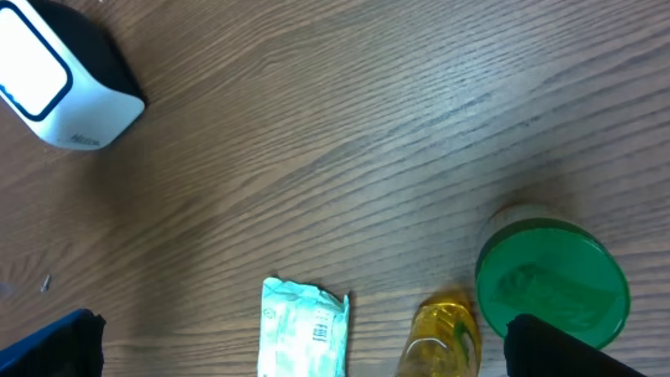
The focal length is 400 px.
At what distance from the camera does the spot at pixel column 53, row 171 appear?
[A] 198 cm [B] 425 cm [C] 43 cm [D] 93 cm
[C]
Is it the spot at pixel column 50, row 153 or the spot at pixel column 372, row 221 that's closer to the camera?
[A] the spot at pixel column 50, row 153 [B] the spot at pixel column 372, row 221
[B]
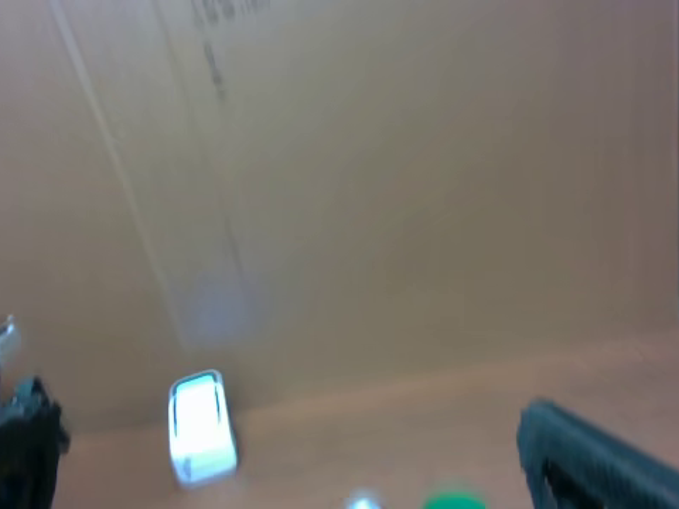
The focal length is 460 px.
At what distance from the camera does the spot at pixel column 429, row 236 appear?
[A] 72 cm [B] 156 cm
[A]
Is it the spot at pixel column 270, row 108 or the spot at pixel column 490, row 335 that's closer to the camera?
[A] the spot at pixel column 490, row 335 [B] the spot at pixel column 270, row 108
[B]
